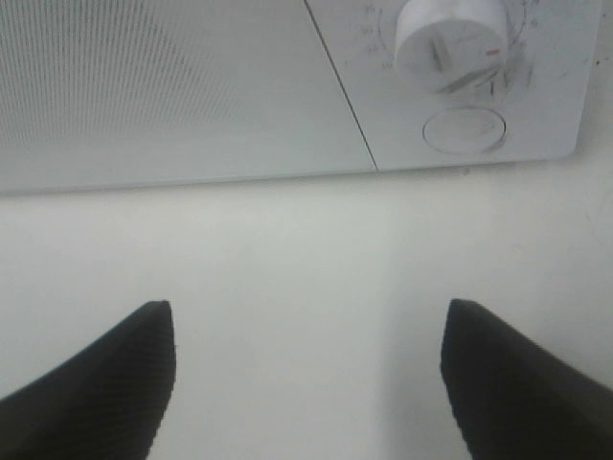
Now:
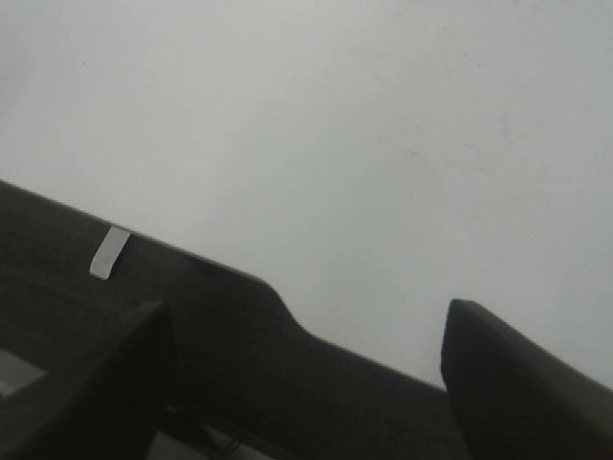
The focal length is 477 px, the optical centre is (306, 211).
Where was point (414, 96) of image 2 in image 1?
out of view
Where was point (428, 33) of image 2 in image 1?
[597, 298]
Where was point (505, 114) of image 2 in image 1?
out of view
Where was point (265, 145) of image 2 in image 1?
out of view
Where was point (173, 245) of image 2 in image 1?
out of view
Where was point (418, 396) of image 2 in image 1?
out of view
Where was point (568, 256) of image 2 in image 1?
out of view
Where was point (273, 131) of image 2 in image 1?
out of view
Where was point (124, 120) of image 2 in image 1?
out of view
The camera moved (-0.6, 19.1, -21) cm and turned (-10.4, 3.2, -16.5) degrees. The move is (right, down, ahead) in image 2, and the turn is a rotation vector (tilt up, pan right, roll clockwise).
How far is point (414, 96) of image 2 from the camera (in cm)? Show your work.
Match in image 1: out of view, so can't triangulate
Estimated depth ≈ 40.9 cm
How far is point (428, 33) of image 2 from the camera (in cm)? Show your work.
Match in image 1: (597, 298)
Lens distortion: small
Without the rotation = (597, 298) rotated by (10.4, -3.2, 16.5) degrees = (532, 281)
Disparity in y = 281 − 33 = 248 px
Pixels from centre = 281 − 211 = 70 px
Depth = (focal length × move down − pixels from centre × move ahead) / disparity = (477 × 19.1 − 70 × (-21)) / 248 = (9110.7 − (-1470)) / 248 = 10580.7 / 248 = 42.7 cm
